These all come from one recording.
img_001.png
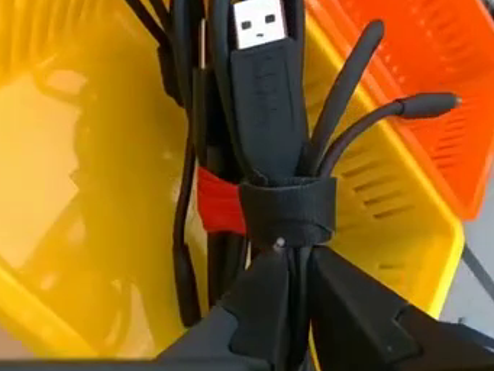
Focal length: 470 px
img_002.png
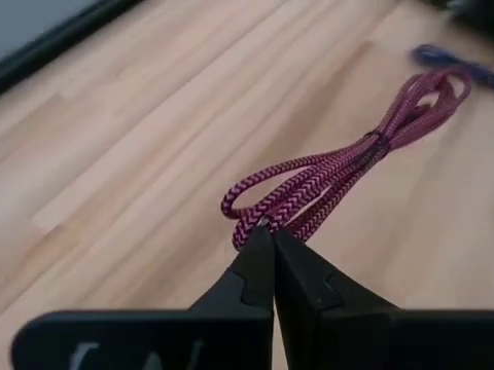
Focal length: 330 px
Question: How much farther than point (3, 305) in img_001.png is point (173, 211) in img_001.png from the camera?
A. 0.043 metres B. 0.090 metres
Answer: B.

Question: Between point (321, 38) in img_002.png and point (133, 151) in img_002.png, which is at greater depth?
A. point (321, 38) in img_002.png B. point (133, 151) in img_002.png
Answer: A.

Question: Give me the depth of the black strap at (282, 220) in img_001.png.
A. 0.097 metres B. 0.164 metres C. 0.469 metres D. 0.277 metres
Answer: A.

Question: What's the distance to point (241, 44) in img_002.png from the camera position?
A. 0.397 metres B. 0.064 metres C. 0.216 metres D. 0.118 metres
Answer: A.

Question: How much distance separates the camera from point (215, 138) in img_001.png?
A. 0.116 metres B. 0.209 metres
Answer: A.

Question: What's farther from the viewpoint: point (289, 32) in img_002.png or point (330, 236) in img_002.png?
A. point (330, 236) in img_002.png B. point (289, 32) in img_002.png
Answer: B.

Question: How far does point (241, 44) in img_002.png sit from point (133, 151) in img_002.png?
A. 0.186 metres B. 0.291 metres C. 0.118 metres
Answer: A.

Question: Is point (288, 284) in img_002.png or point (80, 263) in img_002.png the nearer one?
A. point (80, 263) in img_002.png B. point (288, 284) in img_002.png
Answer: B.

